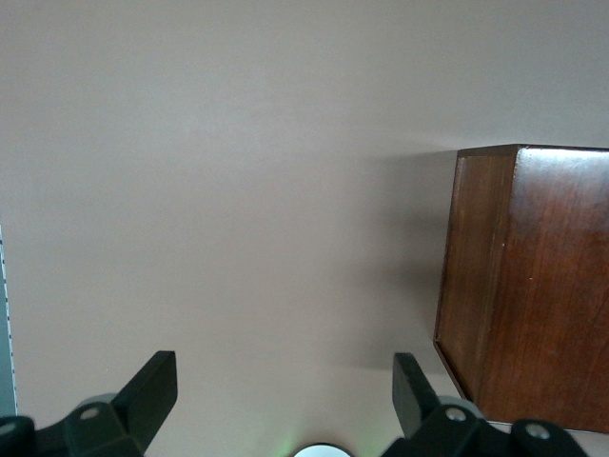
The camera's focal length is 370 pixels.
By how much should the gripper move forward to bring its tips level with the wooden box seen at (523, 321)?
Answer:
26.8 centimetres
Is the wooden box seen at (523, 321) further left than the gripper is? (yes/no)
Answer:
no
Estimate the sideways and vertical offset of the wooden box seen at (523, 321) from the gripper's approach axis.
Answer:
right: 26.8 centimetres; down: 6.7 centimetres
